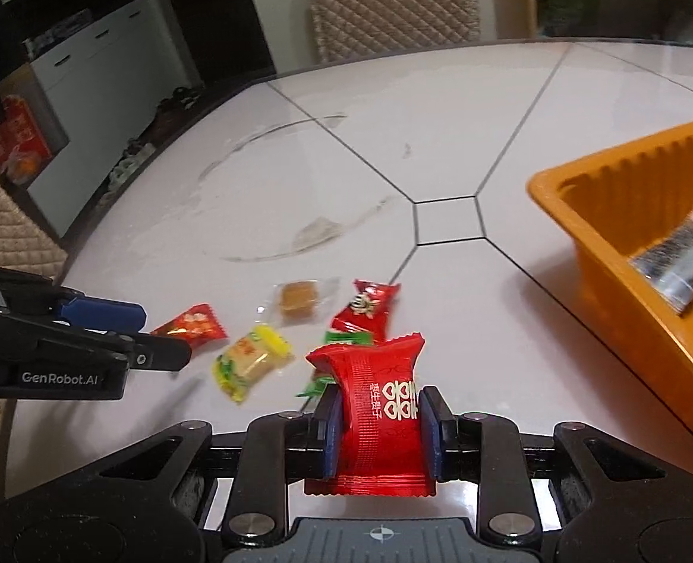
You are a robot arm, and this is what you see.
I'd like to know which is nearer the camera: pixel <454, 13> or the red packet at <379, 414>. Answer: the red packet at <379, 414>
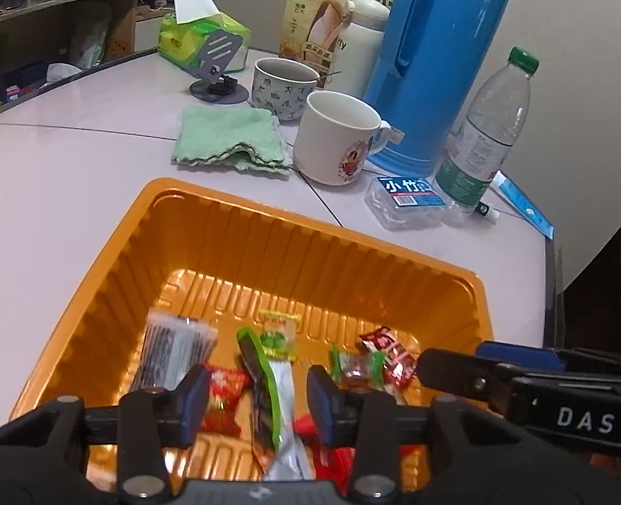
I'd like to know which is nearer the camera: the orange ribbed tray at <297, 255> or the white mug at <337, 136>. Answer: the orange ribbed tray
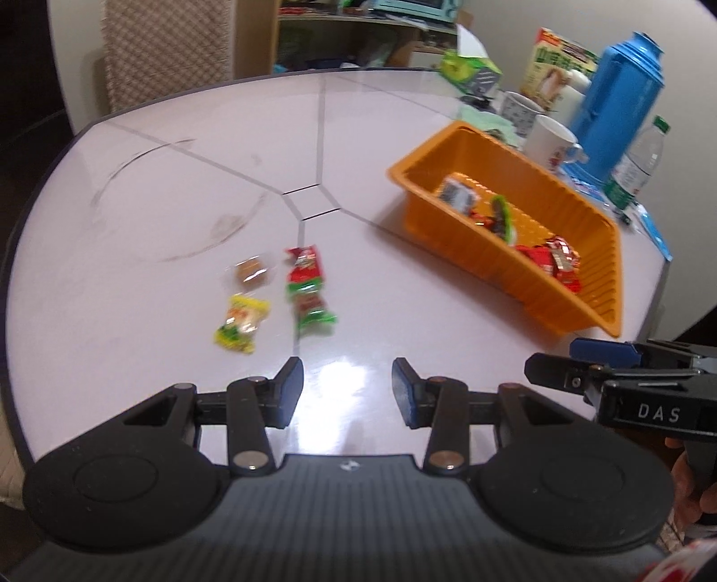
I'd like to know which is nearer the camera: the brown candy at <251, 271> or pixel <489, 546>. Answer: pixel <489, 546>
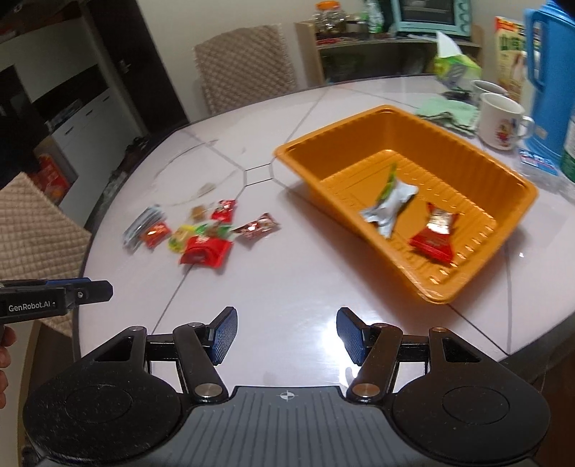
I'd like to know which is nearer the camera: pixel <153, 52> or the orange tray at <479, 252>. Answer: the orange tray at <479, 252>
